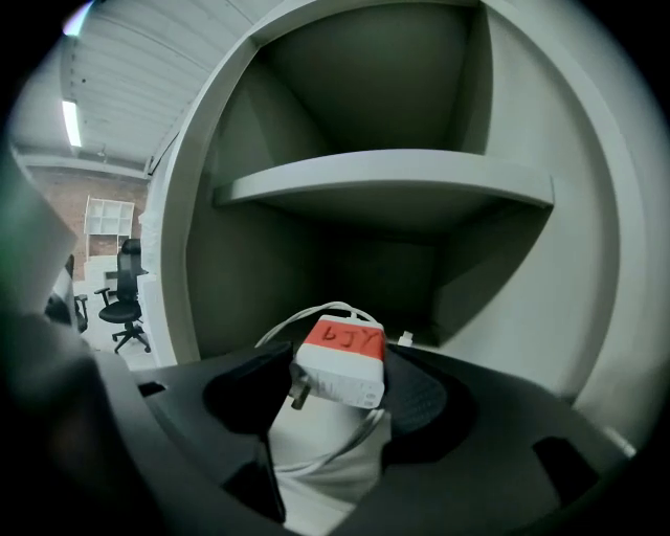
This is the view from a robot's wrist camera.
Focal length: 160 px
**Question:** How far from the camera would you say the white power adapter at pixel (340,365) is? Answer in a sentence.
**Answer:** The white power adapter at pixel (340,365) lies at roughly 7.8 cm from the camera.

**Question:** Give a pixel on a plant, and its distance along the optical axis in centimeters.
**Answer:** I don't see the plant anywhere in the frame.

